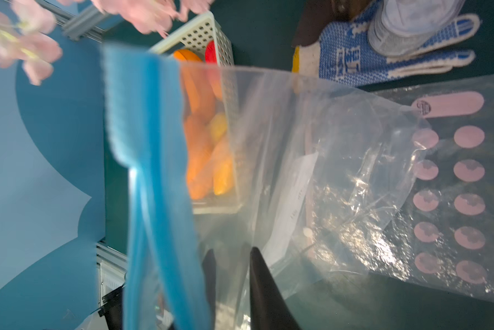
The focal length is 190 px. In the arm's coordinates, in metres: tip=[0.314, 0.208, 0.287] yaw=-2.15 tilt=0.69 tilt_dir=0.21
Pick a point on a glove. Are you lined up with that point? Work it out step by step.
Glove: at (342, 59)
Spot straight below the gripper: (306, 187)
Gap right in the image ≈ 0.052 m
Gap up in the image ≈ 0.191 m
Image right, in the arm's axes = (cos(yaw), sin(yaw)) = (cos(-2.15), sin(-2.15)) = (-0.547, -0.837)
Image up, in the arm's axes = (-sin(yaw), cos(yaw)) = (0.837, -0.547)
Move = gap right × image right + gap up × image up = 0.052 × (-0.547, -0.837) + 0.191 × (0.837, -0.547) = (0.131, -0.148) m
Target = tip + move = (0.314, 0.208) + (0.131, -0.148) = (0.445, 0.060) m
Length of the move = √(0.131² + (-0.148)²) = 0.198 m
Lined up (within 0.02 m)? 0.198 ≥ 0.02, so no
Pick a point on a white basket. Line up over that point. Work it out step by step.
White basket: at (194, 35)
Spot straight below the gripper: (306, 187)
Gap right in the image ≈ -0.202 m
Gap up in the image ≈ 0.274 m
Image right, in the arm's axes = (cos(yaw), sin(yaw)) = (cos(-2.15), sin(-2.15)) = (-0.547, -0.837)
Image up, in the arm's axes = (-sin(yaw), cos(yaw)) = (0.837, -0.547)
Move = gap right × image right + gap up × image up = -0.202 × (-0.547, -0.837) + 0.274 × (0.837, -0.547) = (0.340, 0.019) m
Target = tip + move = (0.314, 0.208) + (0.340, 0.019) = (0.654, 0.227) m
Length of the move = √(0.340² + 0.019²) = 0.341 m
Lined up before the move (within 0.02 m)? 0.341 ≥ 0.02, so no
